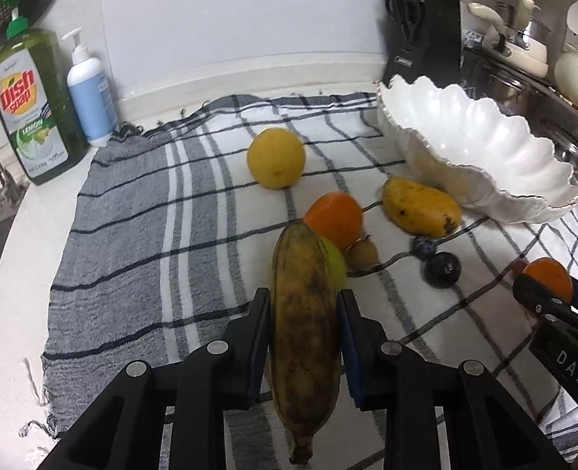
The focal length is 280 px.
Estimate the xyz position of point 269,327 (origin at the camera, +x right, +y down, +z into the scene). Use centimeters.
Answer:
(-0.8, 3.4, 9.9)

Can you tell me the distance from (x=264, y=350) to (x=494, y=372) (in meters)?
0.173

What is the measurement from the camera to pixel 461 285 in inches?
7.44

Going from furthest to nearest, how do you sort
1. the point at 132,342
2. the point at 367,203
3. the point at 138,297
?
the point at 367,203, the point at 138,297, the point at 132,342

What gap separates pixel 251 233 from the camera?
0.226 metres

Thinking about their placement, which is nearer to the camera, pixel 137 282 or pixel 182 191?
pixel 137 282

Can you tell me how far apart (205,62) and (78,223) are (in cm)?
32.2

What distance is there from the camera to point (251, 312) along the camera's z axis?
9.8 centimetres

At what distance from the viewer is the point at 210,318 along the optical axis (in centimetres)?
17.6

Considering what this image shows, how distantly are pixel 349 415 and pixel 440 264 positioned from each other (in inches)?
4.86

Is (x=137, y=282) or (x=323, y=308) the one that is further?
(x=137, y=282)

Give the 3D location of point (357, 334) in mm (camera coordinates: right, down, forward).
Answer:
(22, 32, 83)

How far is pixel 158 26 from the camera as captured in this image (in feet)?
0.976

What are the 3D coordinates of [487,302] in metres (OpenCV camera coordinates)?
(0.159, 0.056, 0.176)

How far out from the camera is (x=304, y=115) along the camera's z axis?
0.348 m

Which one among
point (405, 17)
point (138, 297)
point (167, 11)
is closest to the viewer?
point (138, 297)

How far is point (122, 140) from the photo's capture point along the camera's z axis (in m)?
0.316

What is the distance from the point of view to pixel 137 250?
8.33 inches

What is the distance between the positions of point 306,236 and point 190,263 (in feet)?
0.410

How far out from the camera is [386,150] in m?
0.312

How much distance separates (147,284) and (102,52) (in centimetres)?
38.0

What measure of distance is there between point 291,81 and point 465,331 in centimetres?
46.7

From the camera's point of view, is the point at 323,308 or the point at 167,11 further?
the point at 167,11
